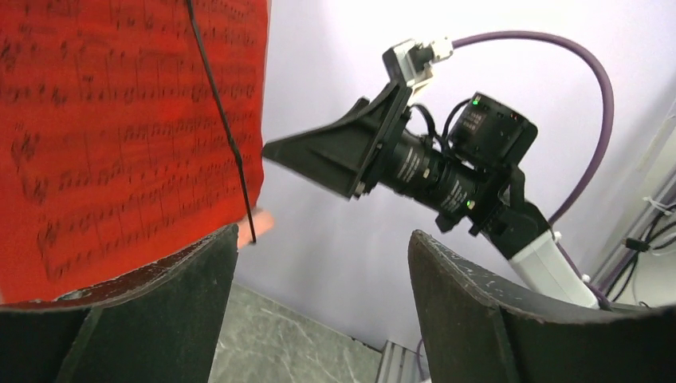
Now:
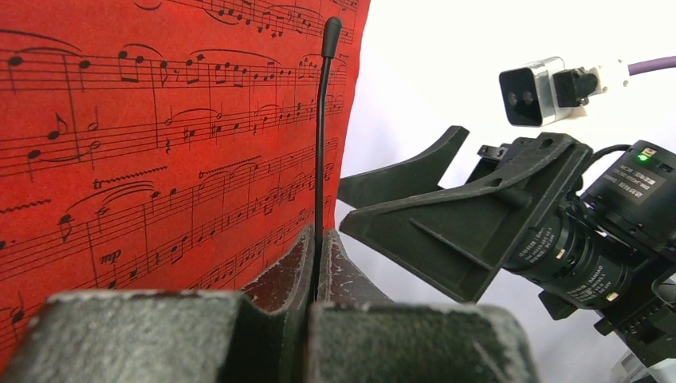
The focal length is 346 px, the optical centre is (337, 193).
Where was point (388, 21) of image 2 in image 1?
[341, 26]
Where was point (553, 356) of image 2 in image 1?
hidden
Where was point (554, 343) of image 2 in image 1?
hidden
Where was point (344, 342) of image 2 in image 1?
on the gripper
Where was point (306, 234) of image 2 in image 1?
on the gripper
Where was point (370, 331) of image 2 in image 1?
on the gripper
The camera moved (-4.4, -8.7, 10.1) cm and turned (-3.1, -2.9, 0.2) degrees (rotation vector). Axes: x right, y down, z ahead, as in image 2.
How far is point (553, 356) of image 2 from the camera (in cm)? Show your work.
In image 1: hidden, so can't triangulate
Depth by eye ≈ 65.3 cm
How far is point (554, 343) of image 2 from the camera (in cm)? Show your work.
In image 1: hidden, so can't triangulate
Depth by eye ≈ 64.6 cm
